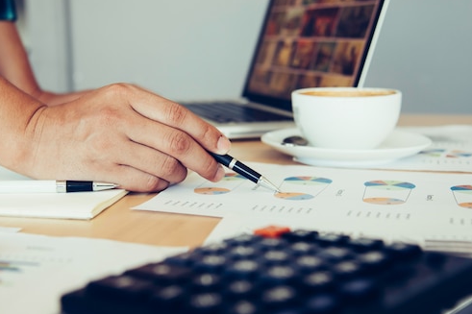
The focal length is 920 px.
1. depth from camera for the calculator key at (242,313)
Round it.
around 43 cm
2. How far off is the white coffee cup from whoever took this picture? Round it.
around 73 cm
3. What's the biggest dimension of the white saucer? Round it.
around 13 cm
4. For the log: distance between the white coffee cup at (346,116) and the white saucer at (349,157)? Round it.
around 3 cm
